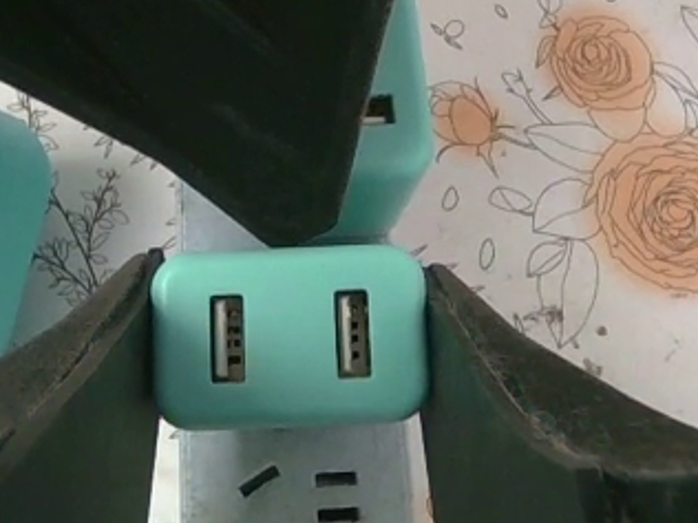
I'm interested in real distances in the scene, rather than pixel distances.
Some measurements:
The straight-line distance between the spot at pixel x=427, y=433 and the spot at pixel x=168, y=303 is 44 millimeters.
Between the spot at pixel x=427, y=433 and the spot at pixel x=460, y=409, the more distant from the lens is the spot at pixel x=427, y=433.
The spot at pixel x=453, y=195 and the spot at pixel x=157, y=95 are 114 millimeters apart.
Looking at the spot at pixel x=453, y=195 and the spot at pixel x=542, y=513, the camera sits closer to the spot at pixel x=542, y=513.
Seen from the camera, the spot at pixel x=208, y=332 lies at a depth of 121 millimeters.
